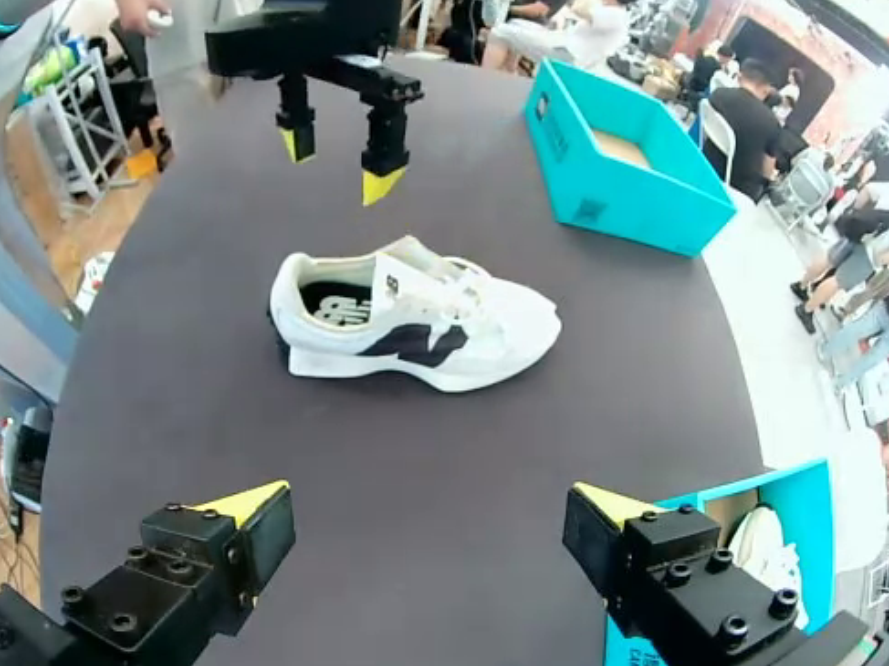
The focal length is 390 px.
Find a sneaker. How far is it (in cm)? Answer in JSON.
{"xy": [406, 322], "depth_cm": 31.9}
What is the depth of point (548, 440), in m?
0.384
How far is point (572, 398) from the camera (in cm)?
41.0
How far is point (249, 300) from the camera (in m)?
0.400
